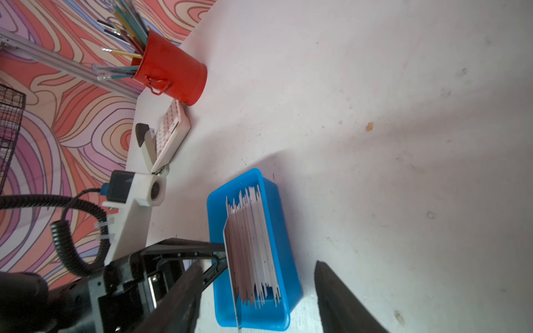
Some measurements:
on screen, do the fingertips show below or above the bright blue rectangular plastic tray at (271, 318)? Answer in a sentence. In the frame, the fingertips are above the bright blue rectangular plastic tray at (271, 318).
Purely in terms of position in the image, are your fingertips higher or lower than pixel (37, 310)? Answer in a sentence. In the image, the fingertips appear higher than pixel (37, 310).
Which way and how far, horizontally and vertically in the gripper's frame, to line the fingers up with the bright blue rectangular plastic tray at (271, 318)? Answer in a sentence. Move the gripper 14mm to the right and 88mm down.
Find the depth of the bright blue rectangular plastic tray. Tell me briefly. Approximately 154mm.
